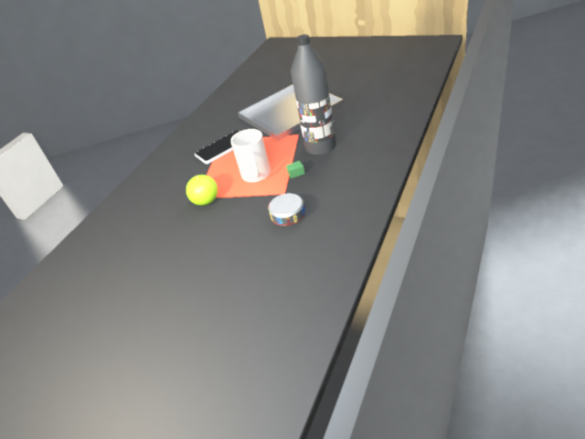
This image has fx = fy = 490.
Query: between the tray @ (279, 113) and the can @ (286, 209) which is further from camera
[1] the tray
[2] the can
Result: 1
Query: From where the camera stands, is pixel (293, 29) or the bottle @ (313, 99) closer?
[1] pixel (293, 29)
[2] the bottle @ (313, 99)
Result: 2
Query: How far from the camera would you say the phone @ (216, 149) is?
[1] 143 centimetres
[2] 393 centimetres
[3] 237 centimetres
[4] 87 centimetres
Result: 1
Query: Estimate, in the real 3D scene, the distance from the can @ (286, 209) to pixel (293, 29).
[1] 66 centimetres
[2] 115 centimetres
[3] 203 centimetres
Result: 2
Query: Find the depth of pixel (420, 190).
[1] 39 centimetres
[2] 91 centimetres
[3] 25 centimetres
[4] 60 centimetres
Result: 4
Query: Could you work out the distance between the tray @ (279, 113) and the bottle @ (313, 99)?
[1] 54 centimetres
[2] 20 centimetres
[3] 33 centimetres
[4] 91 centimetres
Result: 3
Query: Distance from camera: which is greater, pixel (196, 193) or pixel (335, 97)?
[1] pixel (196, 193)
[2] pixel (335, 97)
Result: 2
